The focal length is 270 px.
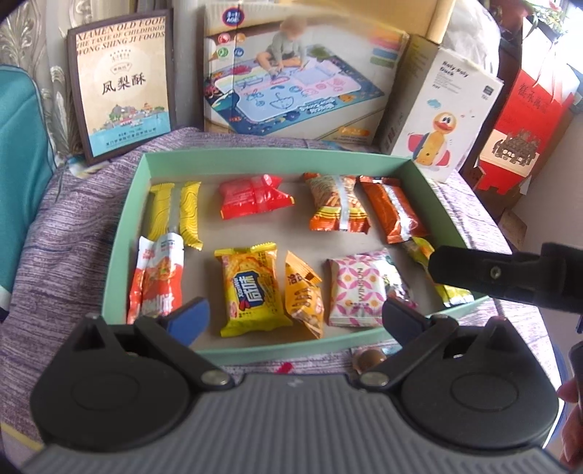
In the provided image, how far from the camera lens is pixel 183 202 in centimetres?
29.1

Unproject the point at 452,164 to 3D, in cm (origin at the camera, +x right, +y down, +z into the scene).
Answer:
(29.2, -12.9, 43.0)

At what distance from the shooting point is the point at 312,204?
35.2 centimetres

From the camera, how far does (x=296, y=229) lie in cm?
32.1

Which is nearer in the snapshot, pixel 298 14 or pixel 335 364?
pixel 335 364

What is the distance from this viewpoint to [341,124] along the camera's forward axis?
44.7 cm

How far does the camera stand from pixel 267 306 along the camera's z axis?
9.23 inches

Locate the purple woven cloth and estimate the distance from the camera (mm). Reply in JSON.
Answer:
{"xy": [73, 255], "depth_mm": 225}

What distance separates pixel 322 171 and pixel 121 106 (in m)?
0.326

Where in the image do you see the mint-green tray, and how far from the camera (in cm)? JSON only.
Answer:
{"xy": [145, 160], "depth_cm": 29.1}

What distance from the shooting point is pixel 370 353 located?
0.750ft

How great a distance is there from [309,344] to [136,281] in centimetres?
17.2

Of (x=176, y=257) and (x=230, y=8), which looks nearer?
(x=176, y=257)

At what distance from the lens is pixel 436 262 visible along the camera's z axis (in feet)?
0.397

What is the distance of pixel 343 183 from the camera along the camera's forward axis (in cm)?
31.9

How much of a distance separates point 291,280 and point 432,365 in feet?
0.570

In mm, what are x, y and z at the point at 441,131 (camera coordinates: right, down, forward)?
(246, -173, 383)

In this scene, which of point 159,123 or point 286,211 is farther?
point 159,123

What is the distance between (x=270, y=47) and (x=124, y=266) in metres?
0.339
